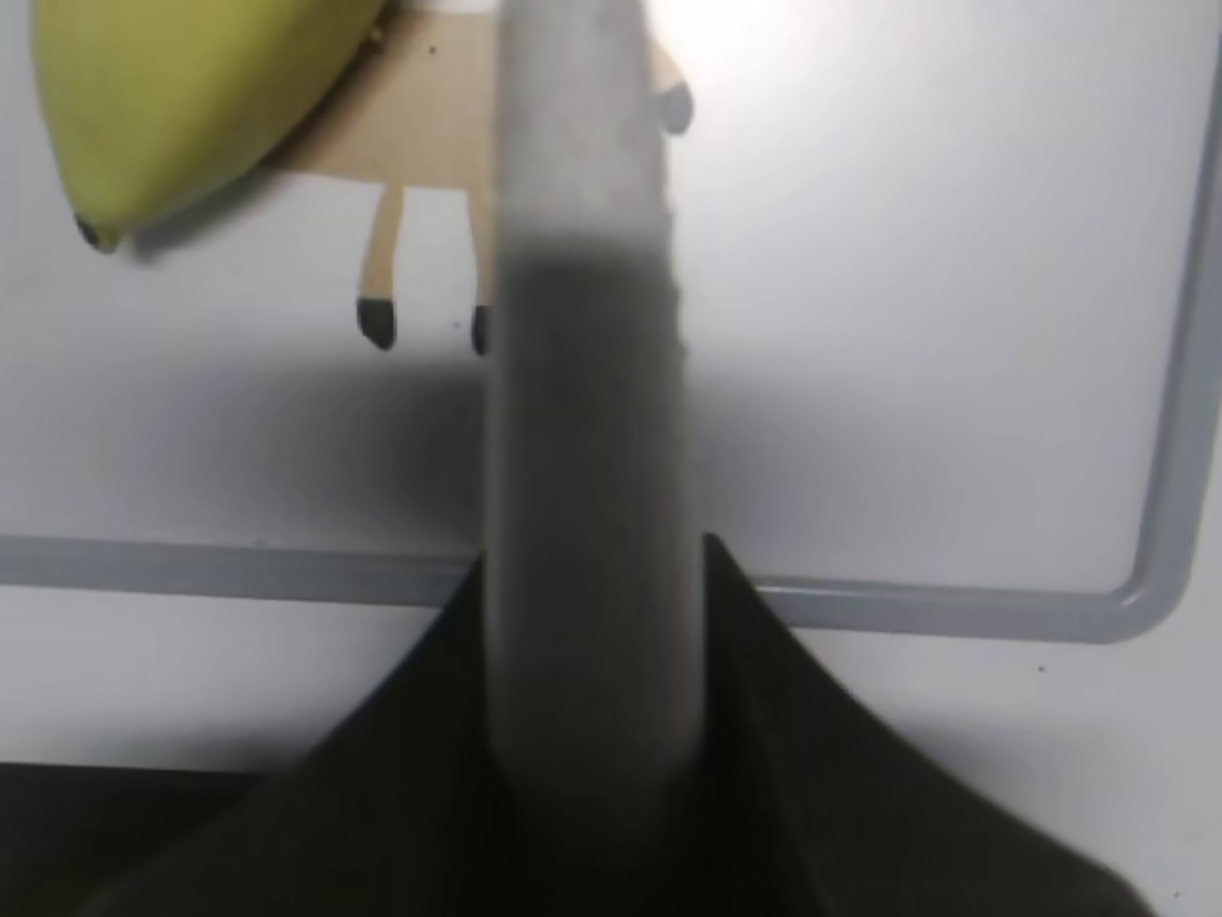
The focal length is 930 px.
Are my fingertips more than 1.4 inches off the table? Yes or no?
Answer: No.
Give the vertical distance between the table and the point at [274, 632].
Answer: Its height is 0.0 inches.
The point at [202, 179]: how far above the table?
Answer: Its height is 0.8 inches.
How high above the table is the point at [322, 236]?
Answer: Its height is 0.0 inches.
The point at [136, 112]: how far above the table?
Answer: It's 1.0 inches up.
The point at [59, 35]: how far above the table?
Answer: It's 1.0 inches up.
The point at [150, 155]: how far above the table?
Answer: It's 0.9 inches up.
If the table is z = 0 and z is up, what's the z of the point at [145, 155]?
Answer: Its height is 0.9 inches.
